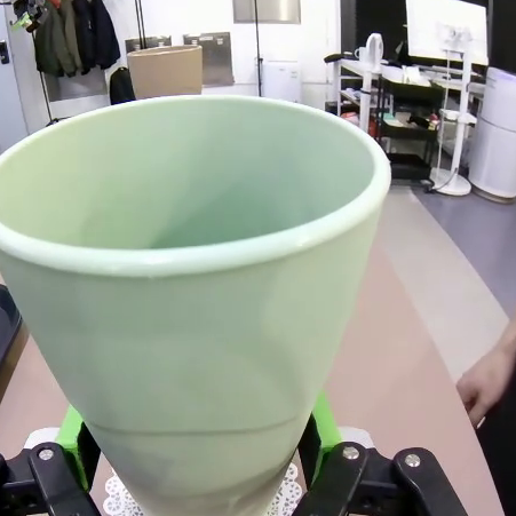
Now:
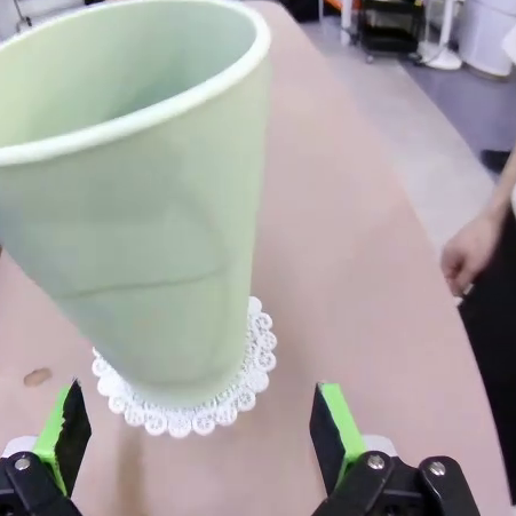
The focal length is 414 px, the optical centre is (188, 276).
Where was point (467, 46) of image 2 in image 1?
[477, 169]
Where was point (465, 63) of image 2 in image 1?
[474, 187]
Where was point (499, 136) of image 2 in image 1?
[508, 263]
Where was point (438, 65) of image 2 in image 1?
[449, 191]
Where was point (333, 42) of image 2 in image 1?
hidden
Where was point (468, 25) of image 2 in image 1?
[478, 147]
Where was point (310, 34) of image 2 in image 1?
hidden
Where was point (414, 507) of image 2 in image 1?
on the gripper
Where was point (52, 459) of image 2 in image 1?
on the gripper
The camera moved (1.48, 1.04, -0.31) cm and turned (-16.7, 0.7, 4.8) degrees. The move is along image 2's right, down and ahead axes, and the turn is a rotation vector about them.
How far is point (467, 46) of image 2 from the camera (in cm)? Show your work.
Match in image 1: (477, 169)
Lens distortion: too large to triangulate
Depth ~ 192.8 cm
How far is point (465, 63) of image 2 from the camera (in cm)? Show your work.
Match in image 1: (474, 187)
Lens distortion: too large to triangulate
Depth ~ 203.2 cm
